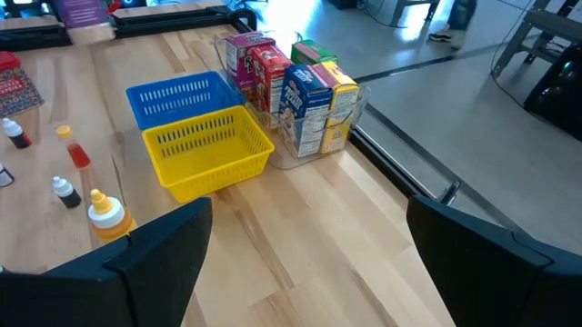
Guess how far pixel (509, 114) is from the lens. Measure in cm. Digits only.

220.5

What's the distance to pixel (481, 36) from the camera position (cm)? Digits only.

321.7

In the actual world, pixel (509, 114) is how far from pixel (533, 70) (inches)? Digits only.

37.0

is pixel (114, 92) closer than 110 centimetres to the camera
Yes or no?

Yes.

